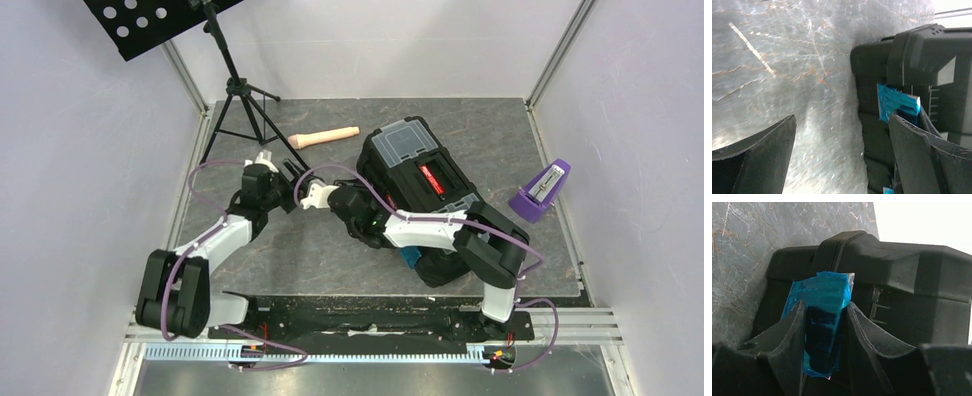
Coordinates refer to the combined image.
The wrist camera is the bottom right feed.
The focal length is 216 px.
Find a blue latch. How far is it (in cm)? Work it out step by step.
Location: (825, 289)
Opposite edges: (805, 373), (822, 272)
Size in pixels = √((822 − 805)² + (373 − 272)²) = 102 px
Physical size ≈ 6.7 cm
Depth = focal length × physical size ÷ size in pixels = 216 × 6.7 ÷ 102 = 14.2 cm
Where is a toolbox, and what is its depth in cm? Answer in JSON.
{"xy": [917, 276], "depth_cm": 15.9}
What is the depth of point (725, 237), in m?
0.207
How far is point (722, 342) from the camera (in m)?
0.215
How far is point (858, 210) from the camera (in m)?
0.462
